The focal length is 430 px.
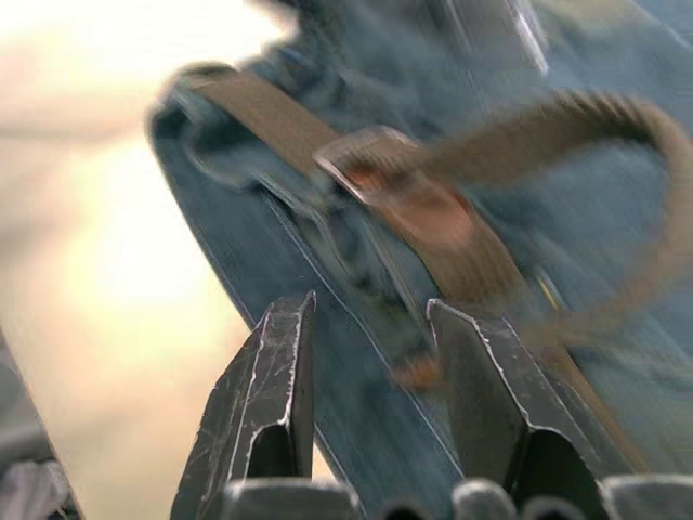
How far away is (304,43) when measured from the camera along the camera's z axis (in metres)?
0.212

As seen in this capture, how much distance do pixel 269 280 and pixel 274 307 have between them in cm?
7.6

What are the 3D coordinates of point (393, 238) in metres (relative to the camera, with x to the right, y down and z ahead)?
(0.016, -0.007, 0.151)

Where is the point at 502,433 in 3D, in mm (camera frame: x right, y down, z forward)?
(24, 27, 65)

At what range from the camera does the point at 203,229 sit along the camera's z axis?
0.574 feet

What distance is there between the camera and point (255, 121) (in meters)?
0.180

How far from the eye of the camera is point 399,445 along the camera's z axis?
12.7 centimetres

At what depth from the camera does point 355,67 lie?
8.08 inches

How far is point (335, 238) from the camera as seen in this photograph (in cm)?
15.8

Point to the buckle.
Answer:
(363, 163)

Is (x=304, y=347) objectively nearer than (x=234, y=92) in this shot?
Yes

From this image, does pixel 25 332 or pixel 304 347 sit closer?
pixel 304 347

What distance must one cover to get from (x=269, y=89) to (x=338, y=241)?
0.083 m

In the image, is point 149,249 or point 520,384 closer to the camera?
point 520,384

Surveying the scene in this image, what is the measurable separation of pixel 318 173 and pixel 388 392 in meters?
0.084

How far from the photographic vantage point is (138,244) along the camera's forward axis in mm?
196

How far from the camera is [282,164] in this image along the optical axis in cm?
17.6

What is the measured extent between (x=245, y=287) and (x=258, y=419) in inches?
4.15
